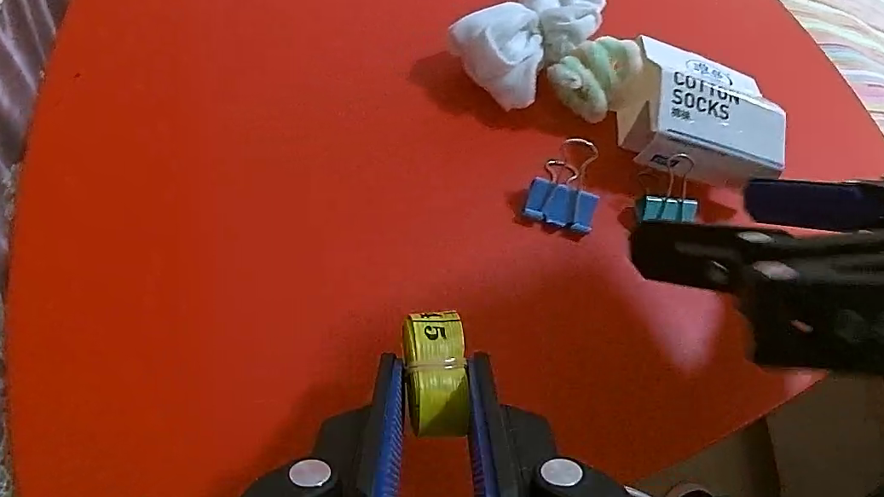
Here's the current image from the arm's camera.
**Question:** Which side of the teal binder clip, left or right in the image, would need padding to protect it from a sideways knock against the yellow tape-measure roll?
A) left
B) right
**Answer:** A) left

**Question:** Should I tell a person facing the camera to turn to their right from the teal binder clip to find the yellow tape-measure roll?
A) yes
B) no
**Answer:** A) yes

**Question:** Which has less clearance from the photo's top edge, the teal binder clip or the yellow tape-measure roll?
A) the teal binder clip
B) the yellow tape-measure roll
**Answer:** A) the teal binder clip

